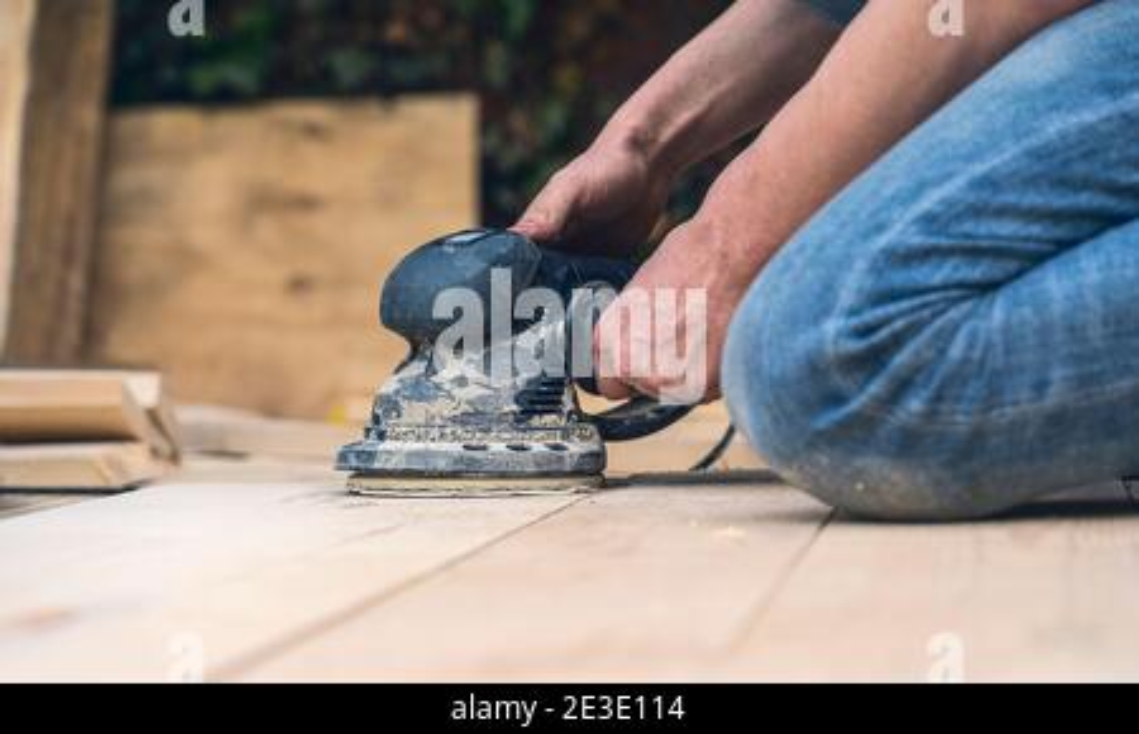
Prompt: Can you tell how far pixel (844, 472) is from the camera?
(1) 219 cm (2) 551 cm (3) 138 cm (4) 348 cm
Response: 3

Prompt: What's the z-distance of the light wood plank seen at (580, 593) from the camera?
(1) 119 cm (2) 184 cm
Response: 1

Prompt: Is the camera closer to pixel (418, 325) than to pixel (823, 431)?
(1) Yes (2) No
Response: 2

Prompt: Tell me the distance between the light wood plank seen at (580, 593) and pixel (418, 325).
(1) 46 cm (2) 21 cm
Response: 1

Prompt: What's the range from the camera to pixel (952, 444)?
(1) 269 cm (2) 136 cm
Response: 2

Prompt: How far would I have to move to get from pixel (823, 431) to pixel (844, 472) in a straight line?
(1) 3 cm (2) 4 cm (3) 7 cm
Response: 1

